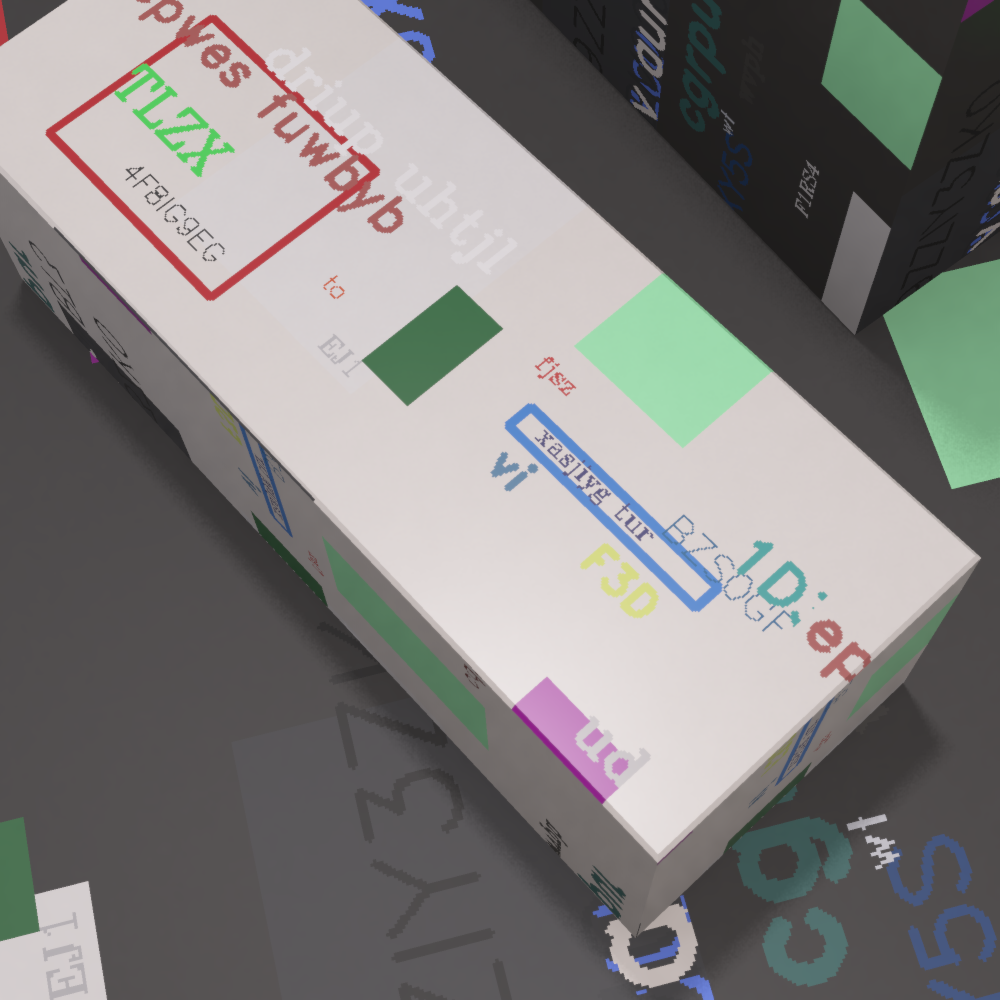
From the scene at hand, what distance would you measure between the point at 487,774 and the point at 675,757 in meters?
0.07

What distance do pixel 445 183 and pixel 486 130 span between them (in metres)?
0.01

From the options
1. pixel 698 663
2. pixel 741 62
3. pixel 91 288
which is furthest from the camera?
pixel 741 62

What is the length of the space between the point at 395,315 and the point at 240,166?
0.04m

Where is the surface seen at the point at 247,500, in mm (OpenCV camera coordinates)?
(-49, 0, 340)

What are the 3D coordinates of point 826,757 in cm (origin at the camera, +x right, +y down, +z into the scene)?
(6.3, 4.9, 33.6)

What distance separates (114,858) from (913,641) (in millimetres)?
153

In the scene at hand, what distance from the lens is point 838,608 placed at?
0.28 meters

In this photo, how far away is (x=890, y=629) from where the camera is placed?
0.28 m

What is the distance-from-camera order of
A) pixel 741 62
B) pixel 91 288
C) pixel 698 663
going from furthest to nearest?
pixel 741 62 > pixel 91 288 > pixel 698 663

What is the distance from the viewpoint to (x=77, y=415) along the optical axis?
0.37 metres

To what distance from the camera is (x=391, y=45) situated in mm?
324

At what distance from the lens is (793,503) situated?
0.28 metres

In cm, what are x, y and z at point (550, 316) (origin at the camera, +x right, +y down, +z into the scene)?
(0.9, -3.1, 30.0)

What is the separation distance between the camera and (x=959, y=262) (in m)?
0.38

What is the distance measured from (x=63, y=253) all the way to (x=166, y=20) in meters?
0.05

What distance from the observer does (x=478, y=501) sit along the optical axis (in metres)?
0.29

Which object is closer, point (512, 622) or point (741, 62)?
point (512, 622)

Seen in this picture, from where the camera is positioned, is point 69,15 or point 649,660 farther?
point 69,15

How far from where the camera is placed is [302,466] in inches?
11.39

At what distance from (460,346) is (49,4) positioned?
17.7 centimetres

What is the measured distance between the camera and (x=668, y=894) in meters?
0.31
